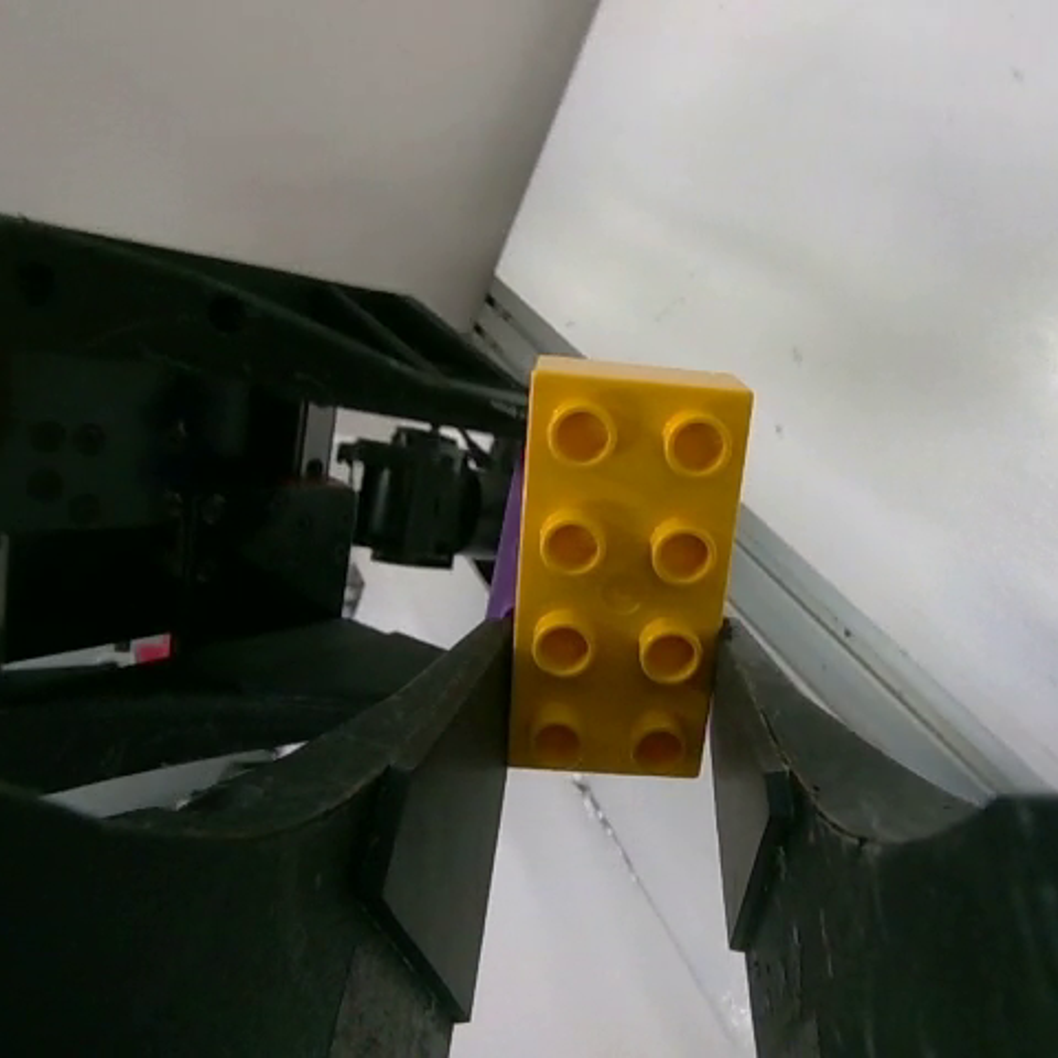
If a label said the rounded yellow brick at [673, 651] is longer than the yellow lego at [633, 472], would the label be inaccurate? yes
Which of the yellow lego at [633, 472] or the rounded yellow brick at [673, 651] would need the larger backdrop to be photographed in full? the yellow lego
